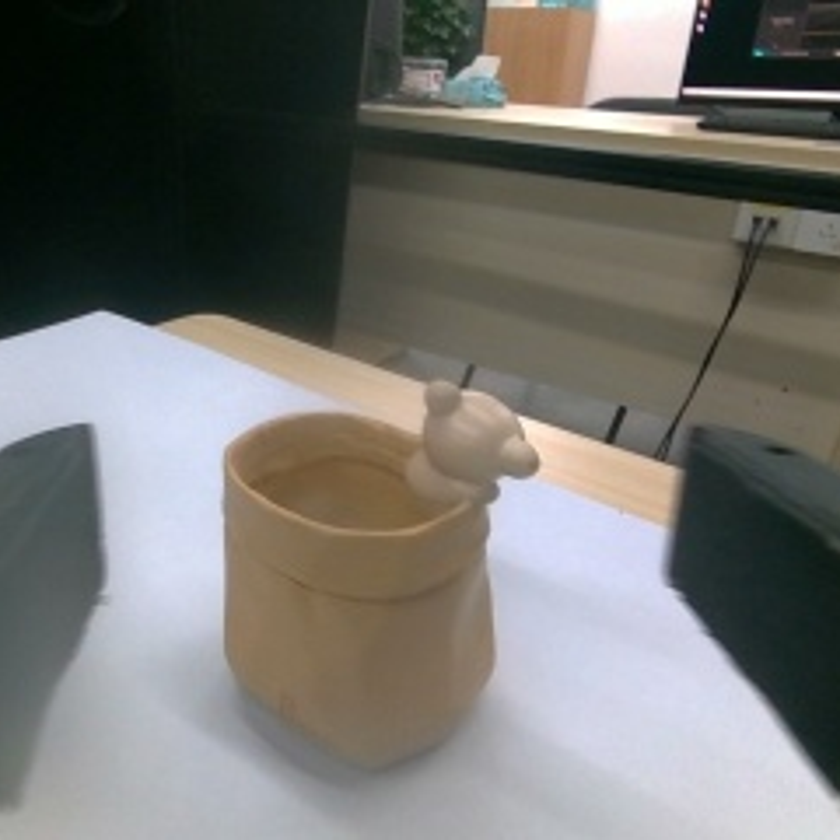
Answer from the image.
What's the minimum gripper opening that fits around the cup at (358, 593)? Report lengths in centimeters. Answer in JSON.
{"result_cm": 7.4}
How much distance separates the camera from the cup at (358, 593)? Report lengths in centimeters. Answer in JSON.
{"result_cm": 19.0}
